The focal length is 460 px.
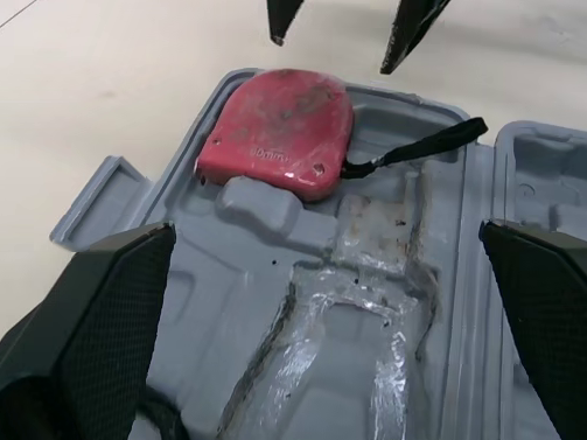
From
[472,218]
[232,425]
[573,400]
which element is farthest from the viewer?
[472,218]

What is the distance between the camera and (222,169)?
186 millimetres

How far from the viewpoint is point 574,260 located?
71 mm

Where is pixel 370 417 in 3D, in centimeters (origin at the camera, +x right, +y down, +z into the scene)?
(2.3, 6.1, 14.3)

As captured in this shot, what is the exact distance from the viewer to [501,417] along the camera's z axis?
0.136 m

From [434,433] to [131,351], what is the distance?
99mm

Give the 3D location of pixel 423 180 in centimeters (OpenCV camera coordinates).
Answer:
(5.3, -1.6, 18.7)

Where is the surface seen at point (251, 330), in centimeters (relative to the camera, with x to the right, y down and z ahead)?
(-1.5, 3.8, 15.7)

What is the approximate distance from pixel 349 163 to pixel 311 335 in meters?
0.072

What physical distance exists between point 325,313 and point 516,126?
0.377ft

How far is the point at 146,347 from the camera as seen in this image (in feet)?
0.280

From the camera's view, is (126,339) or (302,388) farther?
(302,388)

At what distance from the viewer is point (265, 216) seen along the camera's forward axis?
0.582 ft

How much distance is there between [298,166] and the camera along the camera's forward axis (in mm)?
183

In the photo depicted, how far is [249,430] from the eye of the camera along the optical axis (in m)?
0.143

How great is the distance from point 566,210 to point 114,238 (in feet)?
0.549

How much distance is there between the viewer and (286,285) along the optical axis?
16.7cm

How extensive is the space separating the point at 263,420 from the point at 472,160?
12.7 centimetres

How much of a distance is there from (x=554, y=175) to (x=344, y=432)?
0.446 feet

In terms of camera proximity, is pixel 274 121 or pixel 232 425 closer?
pixel 232 425

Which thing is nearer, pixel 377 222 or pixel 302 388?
pixel 302 388

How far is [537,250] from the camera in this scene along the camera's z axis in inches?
3.11

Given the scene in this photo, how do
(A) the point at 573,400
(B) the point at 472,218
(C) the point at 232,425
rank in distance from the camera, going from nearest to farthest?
(A) the point at 573,400 → (C) the point at 232,425 → (B) the point at 472,218
